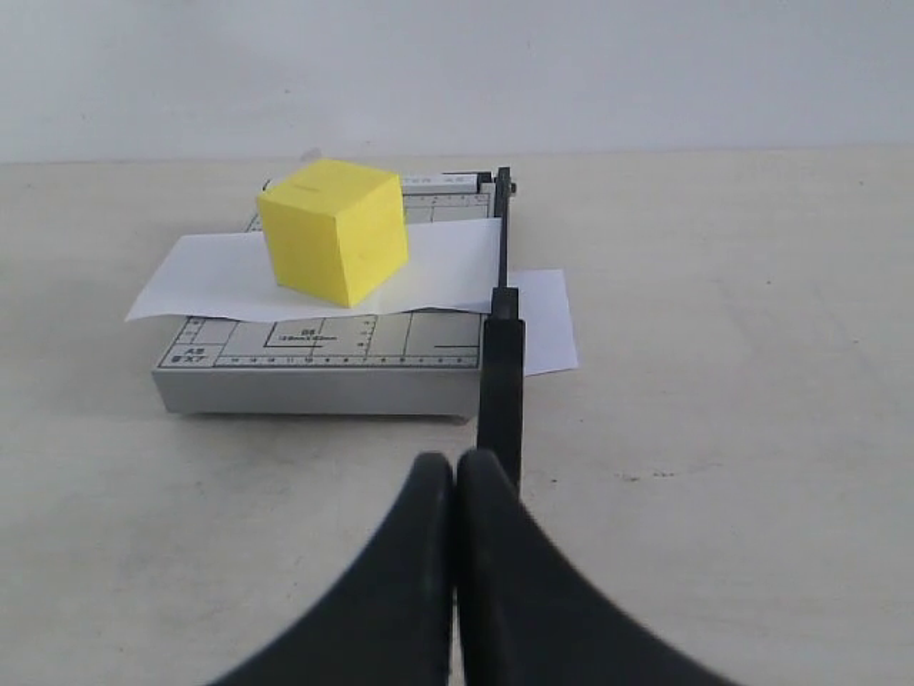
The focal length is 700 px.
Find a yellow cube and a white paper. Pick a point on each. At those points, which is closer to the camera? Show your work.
Yellow cube: at (333, 230), depth ≈ 37.9 cm
White paper: at (200, 283), depth ≈ 43.8 cm
Compare the depths: 37.9 < 43.8
Closer: yellow cube
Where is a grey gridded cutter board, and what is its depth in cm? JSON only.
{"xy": [316, 363], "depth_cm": 36.8}
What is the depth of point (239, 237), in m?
0.486
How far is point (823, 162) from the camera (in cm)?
60.6
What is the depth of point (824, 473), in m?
0.335
